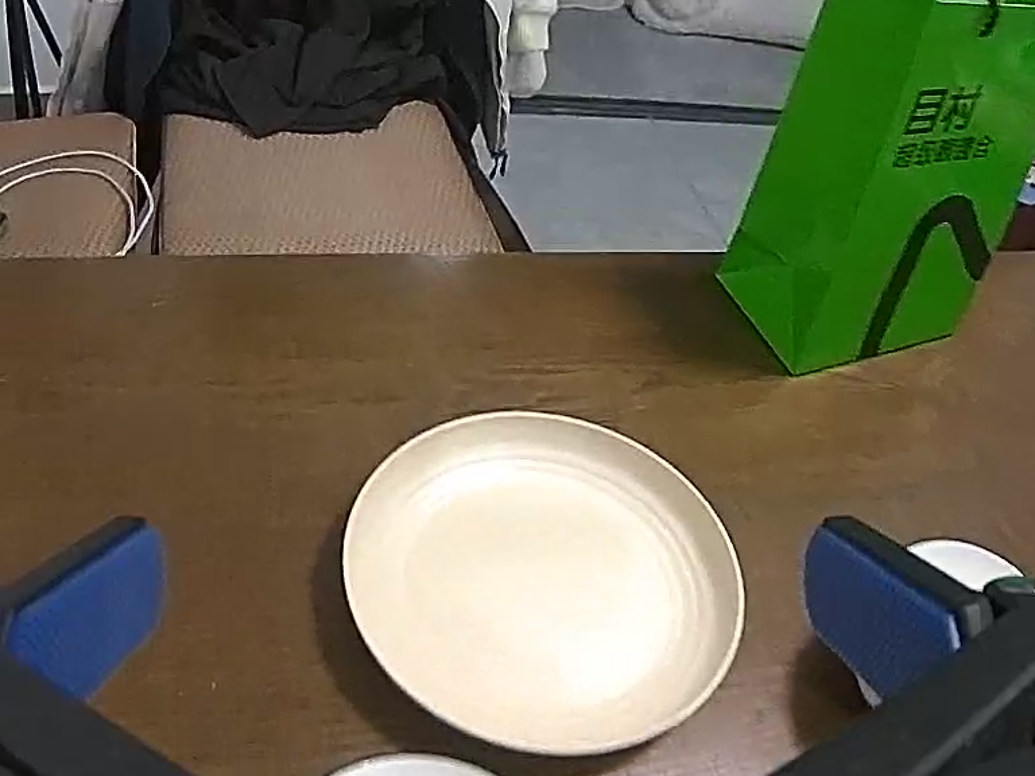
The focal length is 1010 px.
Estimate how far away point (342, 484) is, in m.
0.518
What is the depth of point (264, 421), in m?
0.541
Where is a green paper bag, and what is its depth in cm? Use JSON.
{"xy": [892, 175], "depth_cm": 55.8}
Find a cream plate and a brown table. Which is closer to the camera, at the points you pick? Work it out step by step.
Cream plate: pixel (545, 594), depth ≈ 48.1 cm
Brown table: pixel (89, 379), depth ≈ 53.8 cm
Depths: 48.1 < 53.8
Closer to the camera: cream plate
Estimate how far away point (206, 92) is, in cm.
119.0
